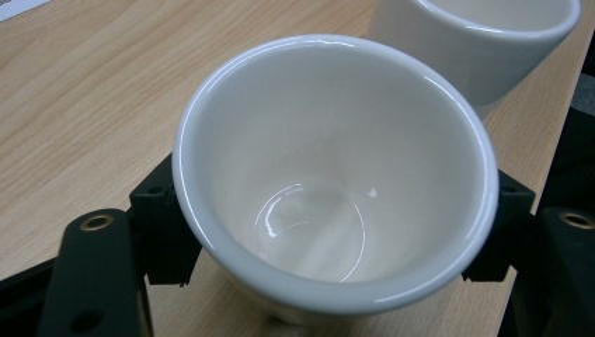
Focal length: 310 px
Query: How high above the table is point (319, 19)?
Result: 0.000 meters.
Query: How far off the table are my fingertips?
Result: 0.030 meters.
